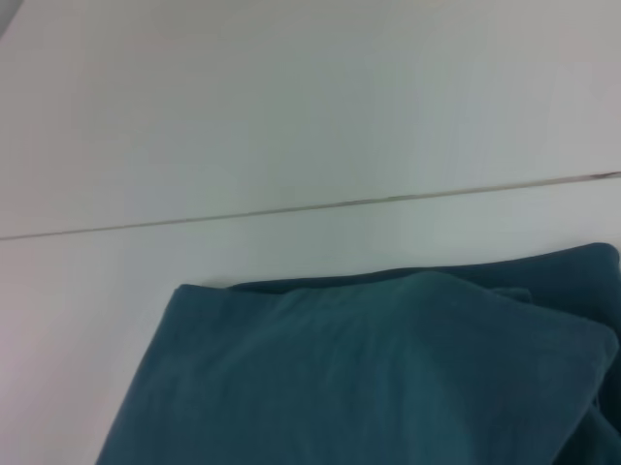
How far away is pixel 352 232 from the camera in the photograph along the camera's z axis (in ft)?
1.18

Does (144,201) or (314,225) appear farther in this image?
(144,201)

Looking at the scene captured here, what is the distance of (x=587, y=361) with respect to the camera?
23.5 centimetres

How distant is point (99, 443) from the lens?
35.9 centimetres

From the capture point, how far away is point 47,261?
19.18 inches

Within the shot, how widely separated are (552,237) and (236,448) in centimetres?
18.9

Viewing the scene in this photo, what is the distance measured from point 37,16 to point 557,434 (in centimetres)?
82.8

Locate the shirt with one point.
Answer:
(369, 379)

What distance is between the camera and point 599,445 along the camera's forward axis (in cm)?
22.6

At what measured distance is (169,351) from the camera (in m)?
0.34

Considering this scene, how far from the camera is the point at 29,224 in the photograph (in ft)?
1.73

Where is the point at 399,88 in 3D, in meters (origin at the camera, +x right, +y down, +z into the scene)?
(0.058, -0.103, 0.411)

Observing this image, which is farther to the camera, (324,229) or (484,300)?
(324,229)

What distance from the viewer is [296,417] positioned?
280mm

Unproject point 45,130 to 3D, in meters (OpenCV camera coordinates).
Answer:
(-0.280, -0.109, 0.614)

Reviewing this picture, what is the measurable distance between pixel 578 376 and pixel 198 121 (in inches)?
14.49

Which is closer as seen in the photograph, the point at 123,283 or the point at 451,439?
the point at 451,439

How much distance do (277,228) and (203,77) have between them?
214mm
